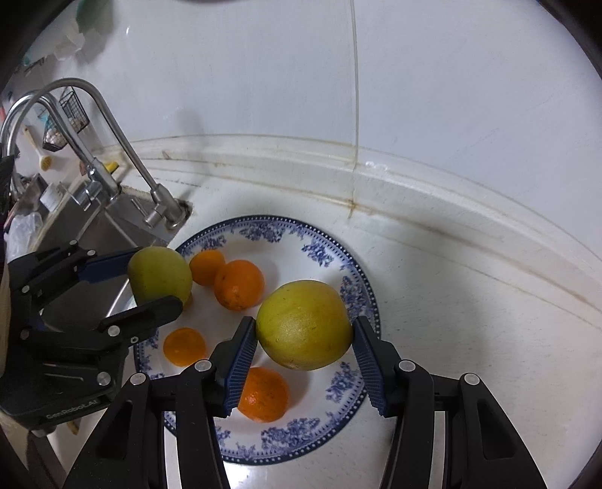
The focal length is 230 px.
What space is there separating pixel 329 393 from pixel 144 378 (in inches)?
4.58

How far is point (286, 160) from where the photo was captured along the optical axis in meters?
0.223

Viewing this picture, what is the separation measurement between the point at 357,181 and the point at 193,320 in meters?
0.195

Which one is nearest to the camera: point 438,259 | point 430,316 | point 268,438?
point 268,438

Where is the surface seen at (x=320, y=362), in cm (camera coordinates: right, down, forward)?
(0.8, 5.1, 10.6)

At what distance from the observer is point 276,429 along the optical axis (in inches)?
5.01

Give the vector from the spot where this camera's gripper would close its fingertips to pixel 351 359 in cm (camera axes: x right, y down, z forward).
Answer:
(3.1, 3.3, 1.8)

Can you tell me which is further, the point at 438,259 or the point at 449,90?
the point at 438,259

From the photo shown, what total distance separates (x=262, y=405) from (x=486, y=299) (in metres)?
0.203

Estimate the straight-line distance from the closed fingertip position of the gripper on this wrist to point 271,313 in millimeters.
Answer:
28

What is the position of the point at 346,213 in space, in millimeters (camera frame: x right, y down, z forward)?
(42, -45, 229)

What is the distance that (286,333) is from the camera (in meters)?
0.103

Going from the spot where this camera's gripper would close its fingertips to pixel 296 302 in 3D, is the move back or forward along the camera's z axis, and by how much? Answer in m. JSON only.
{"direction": "back", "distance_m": 0.022}

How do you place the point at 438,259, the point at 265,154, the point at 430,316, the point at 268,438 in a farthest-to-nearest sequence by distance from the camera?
1. the point at 265,154
2. the point at 438,259
3. the point at 430,316
4. the point at 268,438

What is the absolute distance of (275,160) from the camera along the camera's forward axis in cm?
23.0

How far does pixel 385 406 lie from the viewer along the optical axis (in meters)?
0.065

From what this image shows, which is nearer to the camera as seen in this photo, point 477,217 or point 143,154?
point 477,217

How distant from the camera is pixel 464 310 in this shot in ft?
0.529

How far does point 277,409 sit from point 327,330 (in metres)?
0.066

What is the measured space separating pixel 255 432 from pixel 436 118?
0.859ft

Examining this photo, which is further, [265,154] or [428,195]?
[265,154]

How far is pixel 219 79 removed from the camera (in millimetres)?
171

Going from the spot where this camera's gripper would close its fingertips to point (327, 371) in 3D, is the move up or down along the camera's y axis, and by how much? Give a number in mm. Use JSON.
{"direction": "down", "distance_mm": 42}

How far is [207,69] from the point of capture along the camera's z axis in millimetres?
161

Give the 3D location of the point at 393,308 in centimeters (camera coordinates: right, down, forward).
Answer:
(7.1, 3.9, 17.3)

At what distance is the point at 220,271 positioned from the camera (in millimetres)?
170

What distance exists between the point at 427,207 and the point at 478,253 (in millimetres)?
75
